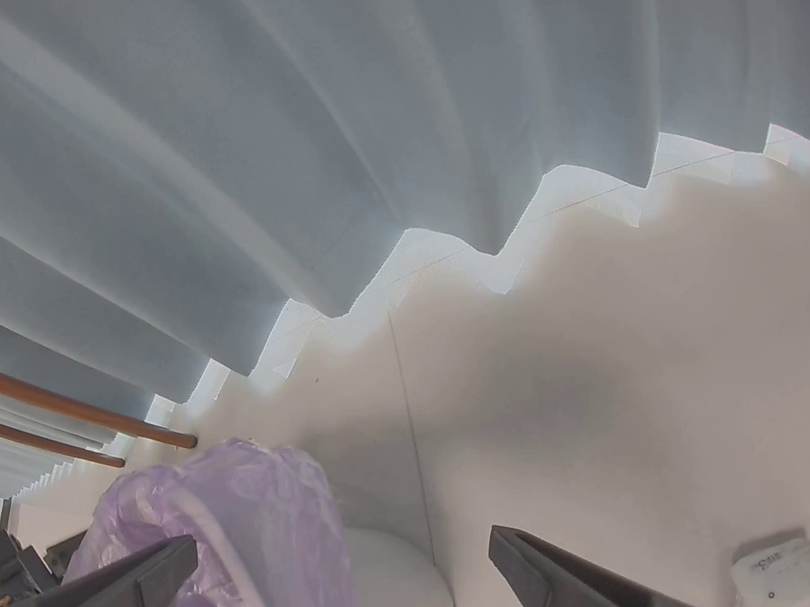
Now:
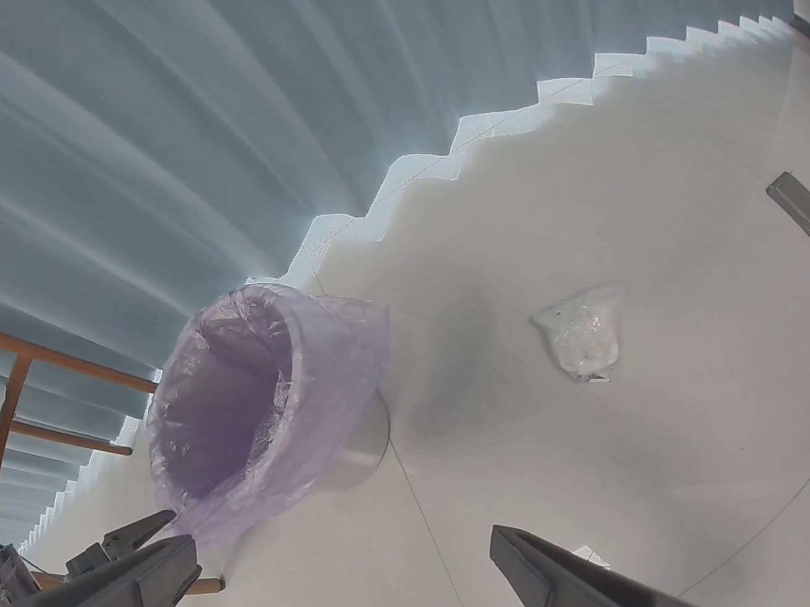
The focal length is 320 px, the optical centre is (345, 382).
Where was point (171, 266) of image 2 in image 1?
[169, 277]
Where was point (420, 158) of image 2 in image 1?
[593, 176]
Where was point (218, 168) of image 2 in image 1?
[250, 125]
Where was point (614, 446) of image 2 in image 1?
out of view
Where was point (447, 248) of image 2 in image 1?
[628, 364]
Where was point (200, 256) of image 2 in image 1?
[219, 264]
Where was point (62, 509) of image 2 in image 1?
[61, 480]
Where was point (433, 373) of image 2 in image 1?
hidden
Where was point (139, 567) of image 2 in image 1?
on the gripper
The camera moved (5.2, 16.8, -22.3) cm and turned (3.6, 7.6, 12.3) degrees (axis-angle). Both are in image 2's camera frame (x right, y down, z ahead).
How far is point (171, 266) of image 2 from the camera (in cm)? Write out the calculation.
Match in image 1: (169, 277)
Lens distortion: too large to triangulate
Depth by eye ~ 54.7 cm
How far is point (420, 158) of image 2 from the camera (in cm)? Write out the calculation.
Match in image 1: (593, 176)
Lens distortion: too large to triangulate
Depth by eye ~ 56.7 cm
